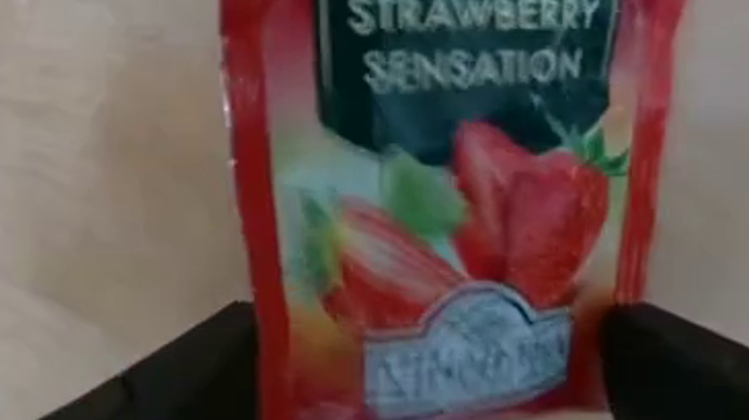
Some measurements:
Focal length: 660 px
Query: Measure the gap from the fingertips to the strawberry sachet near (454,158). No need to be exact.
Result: 3 cm
